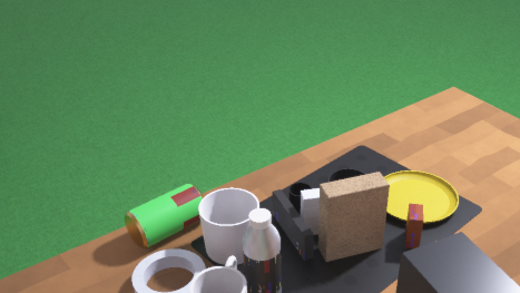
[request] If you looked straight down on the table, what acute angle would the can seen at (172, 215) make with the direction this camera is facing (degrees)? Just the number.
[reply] 53
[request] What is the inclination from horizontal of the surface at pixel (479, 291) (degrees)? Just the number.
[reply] 0
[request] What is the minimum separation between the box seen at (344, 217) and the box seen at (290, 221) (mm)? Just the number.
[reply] 16
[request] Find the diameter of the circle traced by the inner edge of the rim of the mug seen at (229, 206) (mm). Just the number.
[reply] 88
